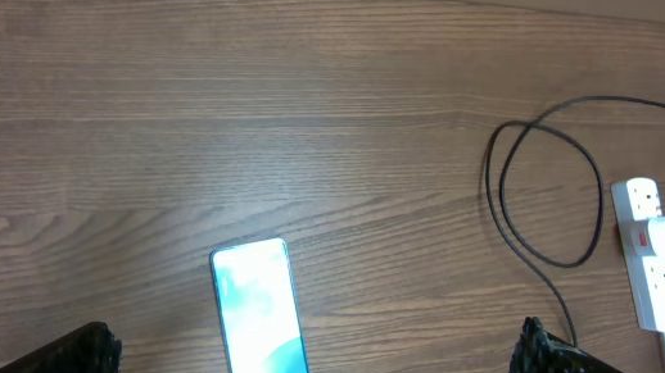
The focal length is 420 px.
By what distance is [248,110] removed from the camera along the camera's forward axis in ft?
1.47

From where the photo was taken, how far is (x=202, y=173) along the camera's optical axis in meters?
0.42

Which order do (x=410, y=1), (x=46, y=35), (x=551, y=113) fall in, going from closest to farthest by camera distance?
(x=46, y=35), (x=410, y=1), (x=551, y=113)

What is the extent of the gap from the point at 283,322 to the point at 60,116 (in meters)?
0.29

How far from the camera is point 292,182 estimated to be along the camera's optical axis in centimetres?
45.0

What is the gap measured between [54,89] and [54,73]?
0.01 meters

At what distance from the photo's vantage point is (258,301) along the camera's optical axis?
408 mm

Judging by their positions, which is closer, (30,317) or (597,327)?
(30,317)

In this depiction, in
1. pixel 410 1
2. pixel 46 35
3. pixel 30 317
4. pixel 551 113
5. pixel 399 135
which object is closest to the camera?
pixel 30 317

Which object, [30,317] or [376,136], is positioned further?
[376,136]

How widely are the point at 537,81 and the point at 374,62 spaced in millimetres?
248

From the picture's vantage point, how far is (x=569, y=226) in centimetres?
56.4

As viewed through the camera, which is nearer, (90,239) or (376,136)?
(90,239)

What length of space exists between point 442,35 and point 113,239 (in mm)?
456

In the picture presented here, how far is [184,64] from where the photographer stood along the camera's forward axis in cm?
43.3

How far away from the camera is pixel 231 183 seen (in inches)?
16.87

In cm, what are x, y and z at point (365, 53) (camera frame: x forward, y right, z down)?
(50.7, 3.9, -16.0)

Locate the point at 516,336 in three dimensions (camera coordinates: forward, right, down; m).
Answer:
(0.509, 0.225, 0.184)

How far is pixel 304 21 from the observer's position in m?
0.49

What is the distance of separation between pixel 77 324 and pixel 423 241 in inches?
14.27

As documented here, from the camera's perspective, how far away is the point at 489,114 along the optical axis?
552mm

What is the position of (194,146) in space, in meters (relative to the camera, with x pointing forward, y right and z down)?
(0.423, -0.141, -0.040)

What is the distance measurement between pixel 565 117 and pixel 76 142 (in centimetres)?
60.9
